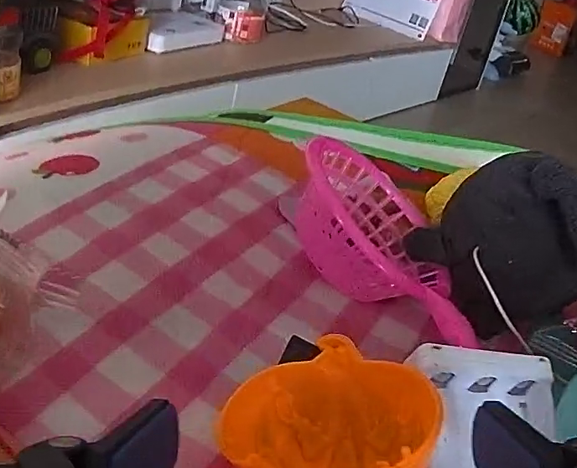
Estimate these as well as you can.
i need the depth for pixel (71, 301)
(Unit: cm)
20.9 cm
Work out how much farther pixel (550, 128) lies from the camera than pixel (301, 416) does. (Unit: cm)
220.0 cm
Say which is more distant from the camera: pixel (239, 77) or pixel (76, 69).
Pixel (239, 77)
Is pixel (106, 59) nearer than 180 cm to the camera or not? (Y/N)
Y
